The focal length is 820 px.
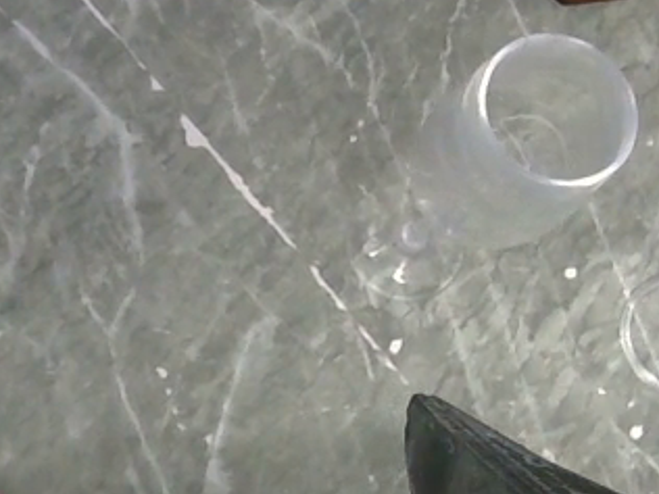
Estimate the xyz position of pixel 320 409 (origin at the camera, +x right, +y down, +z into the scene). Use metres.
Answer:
(-0.006, 0.088, 0.439)

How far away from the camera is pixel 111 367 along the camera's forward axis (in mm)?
421

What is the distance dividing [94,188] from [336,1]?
7.29 inches

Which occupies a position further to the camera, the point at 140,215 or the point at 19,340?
the point at 140,215

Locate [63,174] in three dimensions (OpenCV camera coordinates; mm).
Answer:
(-147, -41, 442)

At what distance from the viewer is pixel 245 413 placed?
43.0 centimetres

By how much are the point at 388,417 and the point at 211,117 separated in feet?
0.640

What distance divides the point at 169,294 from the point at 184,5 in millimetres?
174

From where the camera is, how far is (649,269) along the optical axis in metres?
0.503

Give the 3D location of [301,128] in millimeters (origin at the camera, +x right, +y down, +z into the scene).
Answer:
(-17, -68, 479)

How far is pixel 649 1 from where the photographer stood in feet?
1.808

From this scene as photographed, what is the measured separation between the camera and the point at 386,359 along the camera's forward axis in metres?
0.455

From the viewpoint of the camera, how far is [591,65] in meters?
0.316

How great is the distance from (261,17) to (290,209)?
0.119 m

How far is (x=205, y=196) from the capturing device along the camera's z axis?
1.497 feet

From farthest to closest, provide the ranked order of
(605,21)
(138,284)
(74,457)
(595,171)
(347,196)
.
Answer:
(605,21) > (347,196) > (138,284) > (74,457) > (595,171)

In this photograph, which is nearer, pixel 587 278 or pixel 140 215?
pixel 140 215

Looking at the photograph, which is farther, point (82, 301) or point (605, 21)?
point (605, 21)

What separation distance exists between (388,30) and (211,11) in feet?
0.348

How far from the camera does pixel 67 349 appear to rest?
1.371 feet

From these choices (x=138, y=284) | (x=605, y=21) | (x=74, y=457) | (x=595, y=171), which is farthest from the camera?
(x=605, y=21)

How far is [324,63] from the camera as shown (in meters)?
0.493

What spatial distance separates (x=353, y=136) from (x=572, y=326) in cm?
16.4
